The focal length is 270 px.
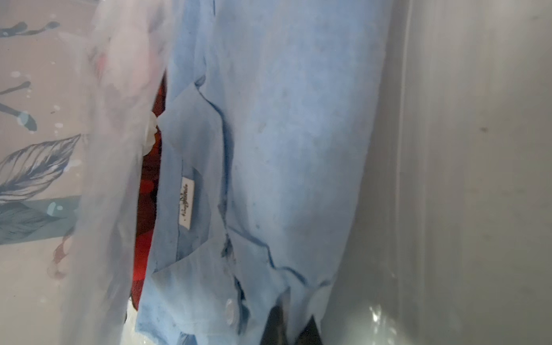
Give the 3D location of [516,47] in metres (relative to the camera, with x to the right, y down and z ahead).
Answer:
(0.064, -0.031, 0.068)

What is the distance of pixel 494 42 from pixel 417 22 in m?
0.02

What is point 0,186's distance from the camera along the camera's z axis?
0.58 m

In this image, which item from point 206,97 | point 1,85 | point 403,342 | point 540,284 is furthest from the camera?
point 1,85

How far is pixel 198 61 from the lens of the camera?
0.20 meters

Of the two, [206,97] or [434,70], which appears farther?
[206,97]

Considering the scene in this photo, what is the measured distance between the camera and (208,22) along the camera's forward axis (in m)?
0.18

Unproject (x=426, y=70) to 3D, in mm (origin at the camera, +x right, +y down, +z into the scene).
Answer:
(48, -30, 83)

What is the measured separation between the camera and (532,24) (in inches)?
2.57

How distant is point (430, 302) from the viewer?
8.9 cm

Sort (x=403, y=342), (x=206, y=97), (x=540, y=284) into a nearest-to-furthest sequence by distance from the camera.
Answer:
(x=540, y=284), (x=403, y=342), (x=206, y=97)

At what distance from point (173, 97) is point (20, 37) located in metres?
0.62

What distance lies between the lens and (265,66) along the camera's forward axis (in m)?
0.11

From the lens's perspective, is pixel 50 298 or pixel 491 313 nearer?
pixel 491 313

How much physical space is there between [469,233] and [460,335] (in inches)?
1.20

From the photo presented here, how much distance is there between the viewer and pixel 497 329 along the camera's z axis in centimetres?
7.5

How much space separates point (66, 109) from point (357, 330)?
76.5 centimetres

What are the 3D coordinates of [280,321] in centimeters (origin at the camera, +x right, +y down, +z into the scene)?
(0.2, 4.3, 8.5)

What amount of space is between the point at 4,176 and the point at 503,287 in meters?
0.81

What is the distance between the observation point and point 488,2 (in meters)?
0.07

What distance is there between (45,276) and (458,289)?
81.4 centimetres

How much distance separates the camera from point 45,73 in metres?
0.61

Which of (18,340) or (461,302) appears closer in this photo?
(461,302)
